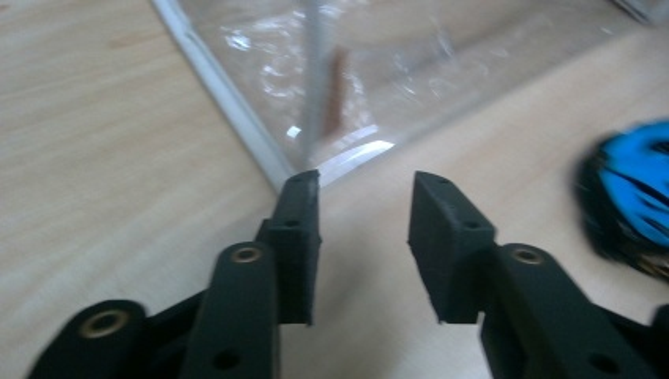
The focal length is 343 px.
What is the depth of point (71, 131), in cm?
14.8
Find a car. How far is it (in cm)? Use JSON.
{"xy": [636, 193], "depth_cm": 13.1}
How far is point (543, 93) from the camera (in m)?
0.173
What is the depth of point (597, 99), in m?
0.173
